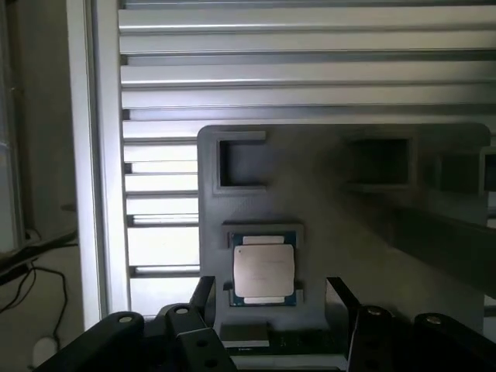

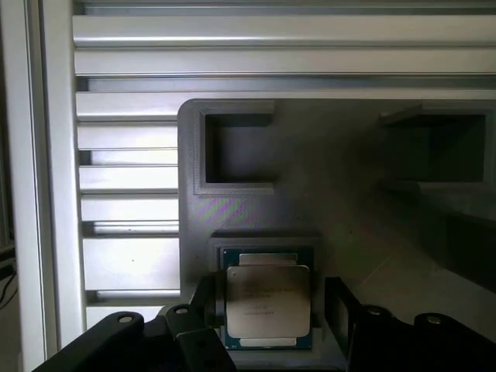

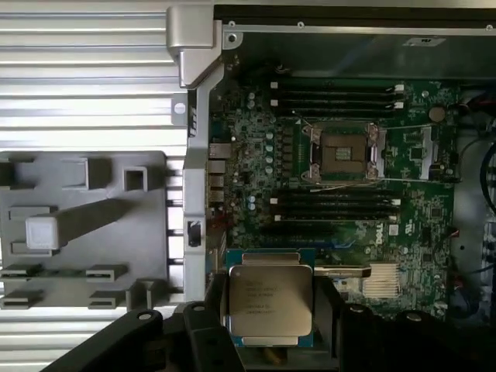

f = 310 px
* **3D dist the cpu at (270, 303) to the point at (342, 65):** 28.2 cm
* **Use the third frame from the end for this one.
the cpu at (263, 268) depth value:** 21.0 cm
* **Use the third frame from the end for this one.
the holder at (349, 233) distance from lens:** 22.5 cm
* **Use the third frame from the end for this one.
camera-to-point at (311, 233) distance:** 22.5 cm
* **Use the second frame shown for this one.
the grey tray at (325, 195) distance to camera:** 16.2 cm
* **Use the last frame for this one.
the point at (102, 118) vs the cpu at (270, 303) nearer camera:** the cpu at (270, 303)
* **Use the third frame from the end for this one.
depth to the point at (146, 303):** 23.4 cm
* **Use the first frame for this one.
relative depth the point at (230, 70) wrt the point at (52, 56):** -78.8 cm
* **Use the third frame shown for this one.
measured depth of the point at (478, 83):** 37.5 cm
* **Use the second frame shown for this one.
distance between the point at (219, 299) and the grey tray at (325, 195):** 7.7 cm
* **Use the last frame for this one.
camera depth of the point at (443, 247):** 38.9 cm
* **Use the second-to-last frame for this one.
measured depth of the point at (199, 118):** 12.1 cm
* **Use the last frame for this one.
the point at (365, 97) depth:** 37.1 cm
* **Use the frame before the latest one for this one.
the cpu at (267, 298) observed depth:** 15.0 cm
